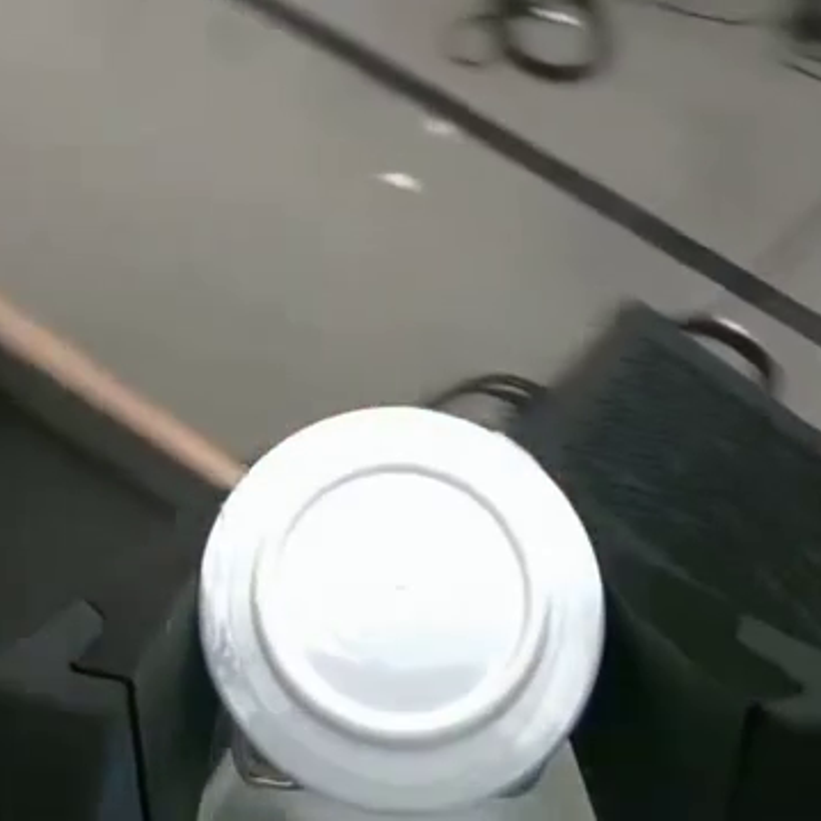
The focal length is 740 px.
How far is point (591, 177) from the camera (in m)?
1.560
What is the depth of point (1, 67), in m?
1.472
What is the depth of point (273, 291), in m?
1.352
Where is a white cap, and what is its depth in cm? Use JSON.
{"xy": [401, 582], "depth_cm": 7.9}
